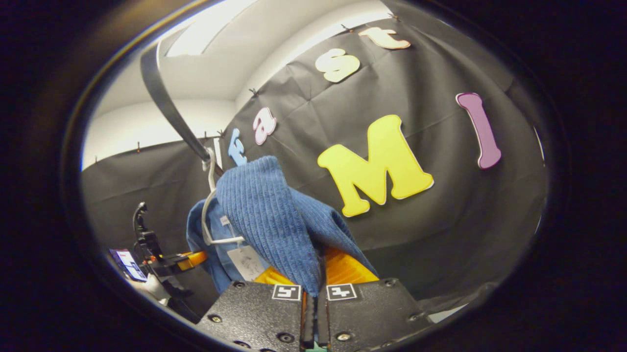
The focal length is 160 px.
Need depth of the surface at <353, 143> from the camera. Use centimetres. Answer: The depth is 55.2 cm.
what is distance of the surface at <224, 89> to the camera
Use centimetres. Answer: Looks like 179.3 cm.
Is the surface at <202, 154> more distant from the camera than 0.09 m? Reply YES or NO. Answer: YES
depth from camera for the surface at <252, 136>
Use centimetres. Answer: About 94.0 cm.
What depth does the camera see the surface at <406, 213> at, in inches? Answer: It's about 17.9 in away.
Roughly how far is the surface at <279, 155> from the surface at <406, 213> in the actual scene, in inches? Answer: 25.8 in
